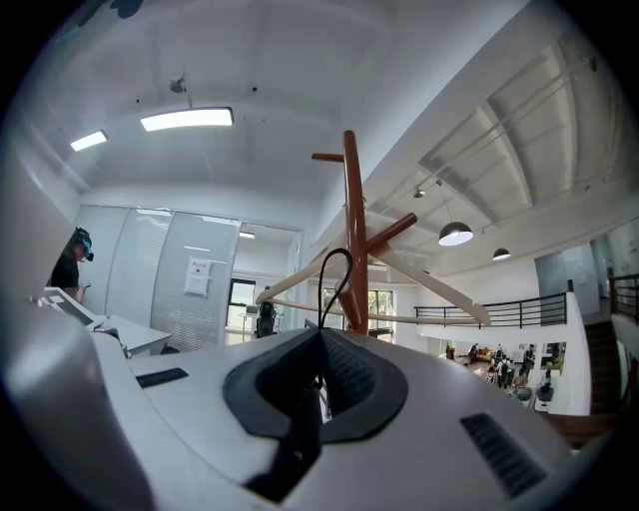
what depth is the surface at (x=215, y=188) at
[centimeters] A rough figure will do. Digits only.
201
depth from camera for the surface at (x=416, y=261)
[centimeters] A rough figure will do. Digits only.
507
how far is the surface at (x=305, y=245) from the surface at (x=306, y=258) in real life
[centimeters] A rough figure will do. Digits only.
22
